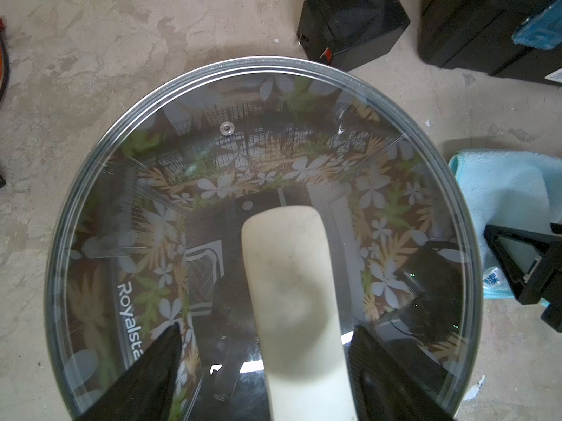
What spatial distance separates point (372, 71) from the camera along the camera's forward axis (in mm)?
305

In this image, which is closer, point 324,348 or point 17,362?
point 324,348

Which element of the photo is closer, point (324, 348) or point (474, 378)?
point (324, 348)

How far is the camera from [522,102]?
1.065 ft

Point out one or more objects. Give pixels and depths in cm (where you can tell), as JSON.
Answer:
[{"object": "cream bar handle", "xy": [294, 277], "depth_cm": 10.9}, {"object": "cloth", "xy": [517, 196], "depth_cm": 29.3}, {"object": "pot lid", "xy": [261, 165]}, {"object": "tag", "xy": [491, 281], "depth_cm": 27.9}]

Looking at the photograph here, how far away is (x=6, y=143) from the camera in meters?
0.24

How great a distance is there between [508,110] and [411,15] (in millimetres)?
172

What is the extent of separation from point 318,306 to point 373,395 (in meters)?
0.04

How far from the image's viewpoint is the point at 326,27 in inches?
9.95

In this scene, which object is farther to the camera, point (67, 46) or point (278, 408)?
point (67, 46)

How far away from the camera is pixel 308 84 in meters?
0.20

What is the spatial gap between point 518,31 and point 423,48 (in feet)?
0.29

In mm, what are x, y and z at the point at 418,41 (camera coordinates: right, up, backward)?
(179, 208, -317)

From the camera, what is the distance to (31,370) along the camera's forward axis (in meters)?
0.22

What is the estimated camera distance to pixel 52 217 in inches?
9.48

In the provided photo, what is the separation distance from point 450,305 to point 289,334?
0.15m

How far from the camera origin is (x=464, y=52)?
286 mm

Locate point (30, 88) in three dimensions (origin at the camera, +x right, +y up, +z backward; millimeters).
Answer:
(-289, 131, -253)
